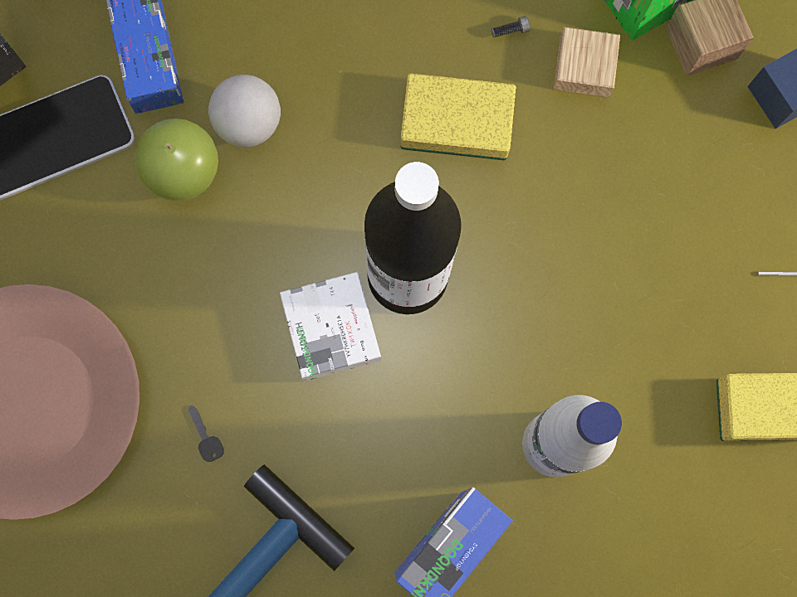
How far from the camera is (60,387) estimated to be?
1072 millimetres

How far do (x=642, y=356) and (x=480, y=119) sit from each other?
0.268m

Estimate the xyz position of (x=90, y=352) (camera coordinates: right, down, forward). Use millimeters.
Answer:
(-283, 50, 1075)

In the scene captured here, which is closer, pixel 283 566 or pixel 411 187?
pixel 411 187

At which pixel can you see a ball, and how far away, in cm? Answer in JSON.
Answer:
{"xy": [244, 110], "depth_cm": 106.2}

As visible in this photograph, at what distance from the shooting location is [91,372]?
107.4 cm

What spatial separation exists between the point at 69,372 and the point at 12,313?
0.076 meters

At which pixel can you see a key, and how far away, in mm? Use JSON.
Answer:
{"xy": [207, 441], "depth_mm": 1066}

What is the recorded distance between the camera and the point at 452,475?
106.6 centimetres

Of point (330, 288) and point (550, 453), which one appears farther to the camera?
point (330, 288)

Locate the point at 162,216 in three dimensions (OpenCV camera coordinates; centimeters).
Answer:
(-22.3, -7.7, 110.8)

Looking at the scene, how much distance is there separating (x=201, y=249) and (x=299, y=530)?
0.911 ft

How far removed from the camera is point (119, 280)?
109.6cm

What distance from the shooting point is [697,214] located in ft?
3.660

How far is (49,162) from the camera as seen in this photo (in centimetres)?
110.8

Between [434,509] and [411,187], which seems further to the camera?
[434,509]

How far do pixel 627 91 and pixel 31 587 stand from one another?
72.0cm

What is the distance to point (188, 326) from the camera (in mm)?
1089

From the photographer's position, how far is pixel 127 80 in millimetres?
1089
